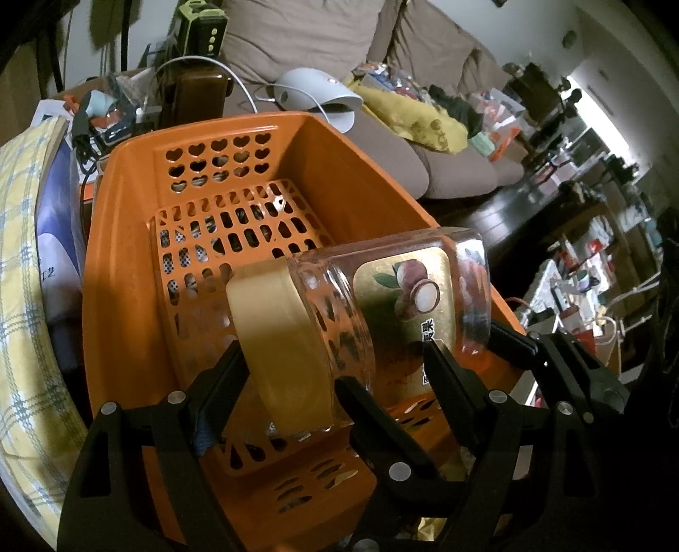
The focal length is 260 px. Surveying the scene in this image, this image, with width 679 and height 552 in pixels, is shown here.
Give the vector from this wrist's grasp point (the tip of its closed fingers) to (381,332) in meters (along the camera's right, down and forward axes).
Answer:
(0.019, -0.009, -0.022)

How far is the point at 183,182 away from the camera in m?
0.247

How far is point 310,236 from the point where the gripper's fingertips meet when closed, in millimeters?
146

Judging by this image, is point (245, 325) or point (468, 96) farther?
point (468, 96)

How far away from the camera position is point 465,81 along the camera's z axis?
1.001 meters

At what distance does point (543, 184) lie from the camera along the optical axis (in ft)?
10.436

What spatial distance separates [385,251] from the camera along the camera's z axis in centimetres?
11.1

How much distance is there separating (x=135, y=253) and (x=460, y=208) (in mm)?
1649

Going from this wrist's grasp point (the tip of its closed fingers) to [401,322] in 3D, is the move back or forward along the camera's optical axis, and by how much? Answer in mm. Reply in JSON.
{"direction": "back", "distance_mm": 20}

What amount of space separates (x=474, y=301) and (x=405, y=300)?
0.127ft

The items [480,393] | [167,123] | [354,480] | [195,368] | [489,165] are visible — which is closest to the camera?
[480,393]

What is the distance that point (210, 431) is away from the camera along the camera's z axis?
0.067m

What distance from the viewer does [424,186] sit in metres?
0.717

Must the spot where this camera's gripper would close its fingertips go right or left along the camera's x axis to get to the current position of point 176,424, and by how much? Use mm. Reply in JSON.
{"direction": "left", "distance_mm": 47}

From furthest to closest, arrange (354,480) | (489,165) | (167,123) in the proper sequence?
(489,165)
(167,123)
(354,480)

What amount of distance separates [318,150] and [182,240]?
0.173m

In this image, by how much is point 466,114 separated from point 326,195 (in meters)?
1.013

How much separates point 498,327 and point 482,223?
1.692m

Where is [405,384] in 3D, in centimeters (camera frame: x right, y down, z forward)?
(3.4, 5.5, 11.9)

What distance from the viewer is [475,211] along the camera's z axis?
1.560m

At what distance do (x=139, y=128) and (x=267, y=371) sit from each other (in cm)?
45.4

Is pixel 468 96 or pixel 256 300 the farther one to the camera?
pixel 468 96

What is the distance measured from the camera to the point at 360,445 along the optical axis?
0.074 metres

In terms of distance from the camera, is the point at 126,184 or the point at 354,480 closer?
the point at 354,480

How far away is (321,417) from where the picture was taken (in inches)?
4.27

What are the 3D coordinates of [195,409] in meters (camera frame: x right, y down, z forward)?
(-0.044, 0.043, 0.065)

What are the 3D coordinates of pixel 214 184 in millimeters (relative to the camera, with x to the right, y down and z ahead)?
(-142, -102, 265)
